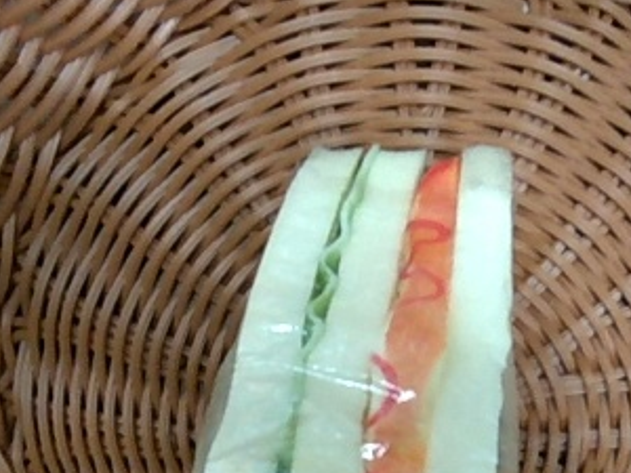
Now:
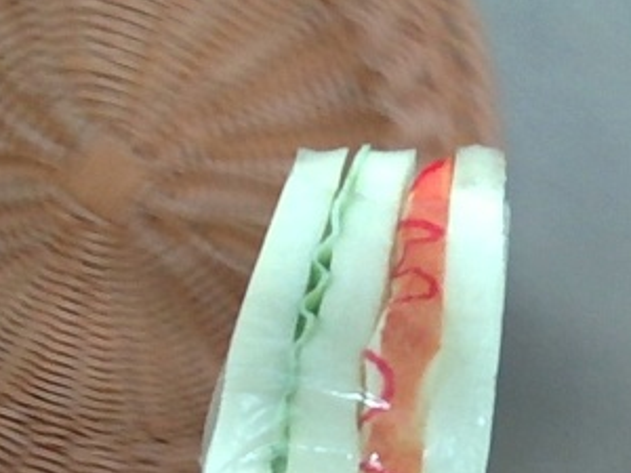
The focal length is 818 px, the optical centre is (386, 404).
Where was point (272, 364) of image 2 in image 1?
moved
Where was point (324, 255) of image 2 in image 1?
moved
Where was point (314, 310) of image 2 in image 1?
moved
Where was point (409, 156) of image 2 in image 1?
moved
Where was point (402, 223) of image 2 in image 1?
moved
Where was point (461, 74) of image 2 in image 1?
out of view
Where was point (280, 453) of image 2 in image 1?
moved
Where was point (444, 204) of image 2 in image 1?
moved
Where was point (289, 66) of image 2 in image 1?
out of view
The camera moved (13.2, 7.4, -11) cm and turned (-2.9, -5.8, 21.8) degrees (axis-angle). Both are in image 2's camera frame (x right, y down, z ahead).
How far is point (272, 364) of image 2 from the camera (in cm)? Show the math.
Same point in image 1: it moved, so can't triangulate
Estimated depth ≈ 14.7 cm
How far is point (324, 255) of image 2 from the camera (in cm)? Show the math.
Same point in image 1: it moved, so can't triangulate
Estimated depth ≈ 15.8 cm
